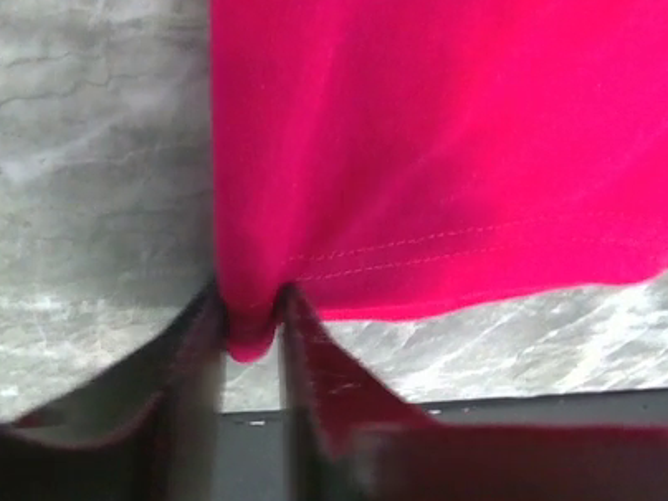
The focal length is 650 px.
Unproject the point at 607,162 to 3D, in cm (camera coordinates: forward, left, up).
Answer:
(14.4, -5.9, 1.9)

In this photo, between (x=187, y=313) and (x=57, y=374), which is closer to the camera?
(x=187, y=313)

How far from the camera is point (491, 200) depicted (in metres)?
0.145

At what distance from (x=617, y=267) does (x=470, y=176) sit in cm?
6.2

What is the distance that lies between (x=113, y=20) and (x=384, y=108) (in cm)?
4.9

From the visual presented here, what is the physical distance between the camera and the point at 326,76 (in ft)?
0.352

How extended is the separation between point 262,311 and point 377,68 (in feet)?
0.205

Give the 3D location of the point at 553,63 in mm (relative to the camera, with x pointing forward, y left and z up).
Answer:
(119, -39, 34)

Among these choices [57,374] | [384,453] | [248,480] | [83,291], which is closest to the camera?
[384,453]

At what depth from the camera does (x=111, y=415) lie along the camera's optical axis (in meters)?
0.073

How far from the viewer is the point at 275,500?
0.245 meters

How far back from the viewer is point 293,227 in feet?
0.432

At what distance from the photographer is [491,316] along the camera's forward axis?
190 millimetres

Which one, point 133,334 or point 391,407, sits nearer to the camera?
point 391,407

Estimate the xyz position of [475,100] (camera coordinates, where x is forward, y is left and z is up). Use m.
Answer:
(0.120, -0.026, 0.028)

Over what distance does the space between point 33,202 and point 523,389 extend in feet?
0.597

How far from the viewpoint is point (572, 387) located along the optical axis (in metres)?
0.247

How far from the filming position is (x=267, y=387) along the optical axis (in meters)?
0.188

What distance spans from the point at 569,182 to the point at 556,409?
13.8 centimetres

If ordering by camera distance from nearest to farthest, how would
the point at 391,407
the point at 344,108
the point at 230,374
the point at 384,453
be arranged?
1. the point at 384,453
2. the point at 391,407
3. the point at 344,108
4. the point at 230,374

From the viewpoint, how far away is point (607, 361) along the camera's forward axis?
0.774ft

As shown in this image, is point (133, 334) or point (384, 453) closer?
point (384, 453)

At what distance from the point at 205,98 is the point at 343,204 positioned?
0.038 metres
